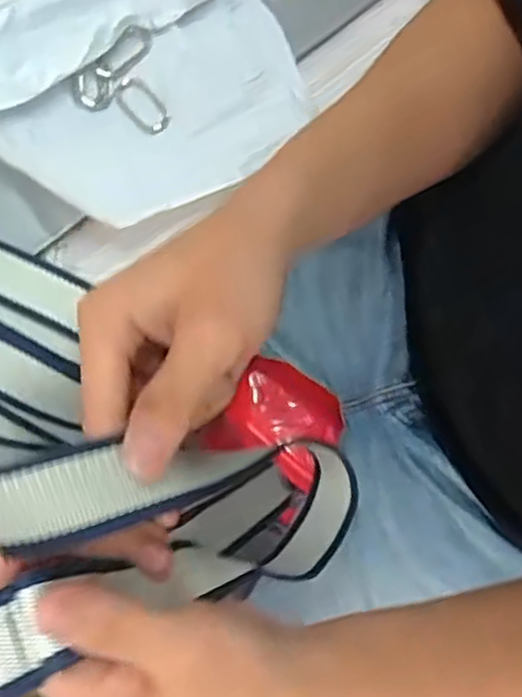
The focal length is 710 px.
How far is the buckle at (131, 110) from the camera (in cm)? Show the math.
Edges: (121, 81), (165, 130)
True size ≈ 4.5 cm
Size in the image = √((165 − 121)² + (130 − 81)²) = 66 px
Distance = focal length × true size ÷ size in the image = 710 × 4.5 ÷ 66 = 48.4 cm
